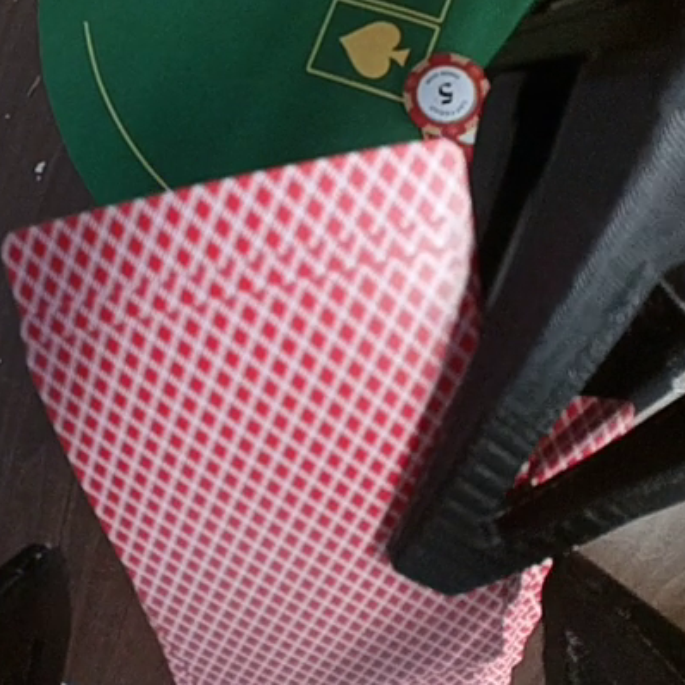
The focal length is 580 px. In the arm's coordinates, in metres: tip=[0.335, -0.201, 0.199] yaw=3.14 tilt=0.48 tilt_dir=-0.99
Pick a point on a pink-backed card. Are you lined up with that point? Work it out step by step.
Pink-backed card: at (252, 341)
Spot straight below the gripper: (302, 588)
Offset right in the picture ≈ -0.002 m
Offset up in the picture ≈ 0.047 m
Picture right, in the arm's axes = (cos(yaw), sin(yaw)) = (cos(3.14), sin(3.14)) = (-1.000, 0.002)
Picture up, in the arm's axes = (-sin(yaw), cos(yaw)) = (-0.002, -1.000)
Move = offset right × picture right + offset up × picture up = -0.002 × (-1.000, 0.002) + 0.047 × (-0.002, -1.000) = (0.002, -0.047) m
Goal = tip + move = (0.335, -0.201) + (0.002, -0.047) = (0.337, -0.248) m
Length of the move = √(0.002² + (-0.047)²) = 0.047 m
Lined up (within 0.02 m)? 0.047 ≥ 0.02, so no
